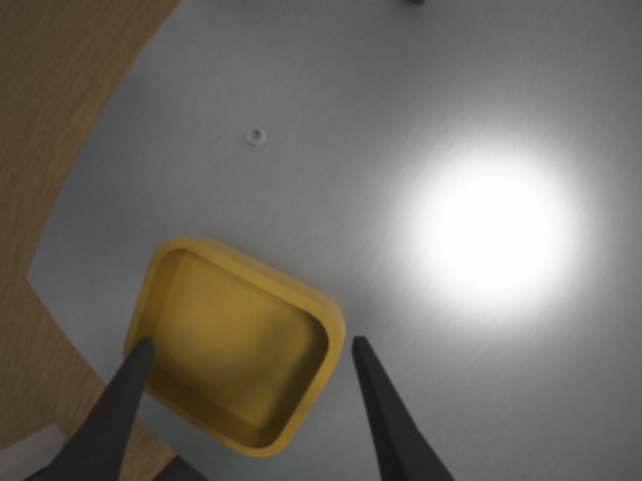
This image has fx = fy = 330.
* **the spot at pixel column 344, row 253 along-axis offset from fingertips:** 8.9 cm.
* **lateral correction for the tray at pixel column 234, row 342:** Left.
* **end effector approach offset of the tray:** 7.8 cm.
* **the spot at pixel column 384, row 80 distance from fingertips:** 19.6 cm.
